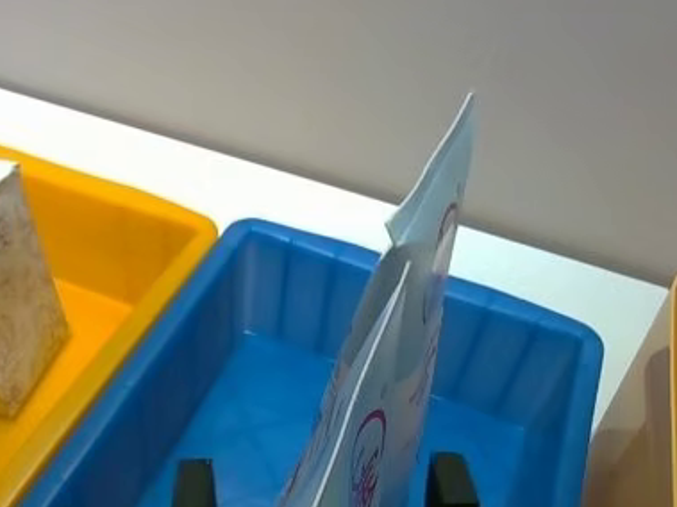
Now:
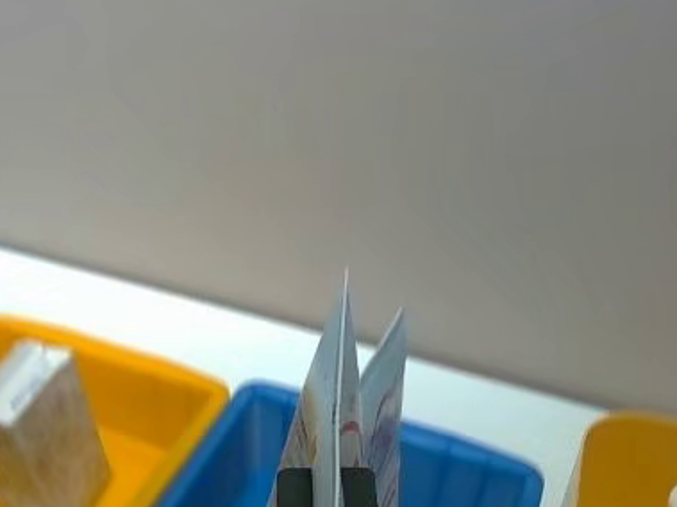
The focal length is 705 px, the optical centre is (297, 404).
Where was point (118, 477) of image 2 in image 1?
[78, 336]
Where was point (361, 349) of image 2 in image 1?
[367, 200]
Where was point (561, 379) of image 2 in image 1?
[600, 241]
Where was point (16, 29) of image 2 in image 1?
out of view
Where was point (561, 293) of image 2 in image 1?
[618, 130]
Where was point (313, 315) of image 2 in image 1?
[311, 158]
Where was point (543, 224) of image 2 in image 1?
[611, 34]
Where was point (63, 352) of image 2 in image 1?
[4, 164]
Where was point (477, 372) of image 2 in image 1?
[502, 231]
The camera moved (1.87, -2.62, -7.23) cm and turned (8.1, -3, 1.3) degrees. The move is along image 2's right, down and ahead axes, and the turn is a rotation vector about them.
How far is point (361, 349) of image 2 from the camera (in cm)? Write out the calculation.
In image 1: (367, 200)
Lens distortion: small
Without the rotation = (367, 200) rotated by (-8.1, 3, -1.3) degrees = (398, 302)
Shift in y = 302 - 349 = -47 px
Pixels from centre = 302 - 404 = -102 px
Depth = (focal length * move down - pixels from centre * move ahead) / shift = (705 * (-2.62) - (-102) * (-7.23)) / (-47) = (-1847.1 - 737.46) / (-47) = -2584.56 / (-47) = 55.0 cm
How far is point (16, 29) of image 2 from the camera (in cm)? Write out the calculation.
In image 1: out of view, so can't triangulate
Depth by eye: about 47.0 cm
